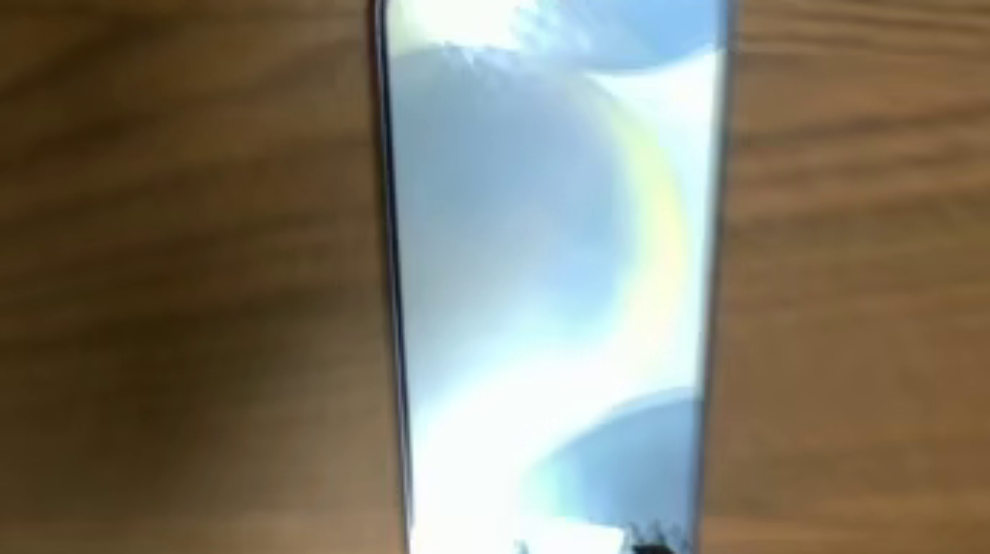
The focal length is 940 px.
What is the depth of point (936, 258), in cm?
23.9
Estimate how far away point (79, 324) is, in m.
0.207
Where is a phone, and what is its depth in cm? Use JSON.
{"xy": [555, 56], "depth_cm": 19.5}
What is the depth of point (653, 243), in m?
0.214
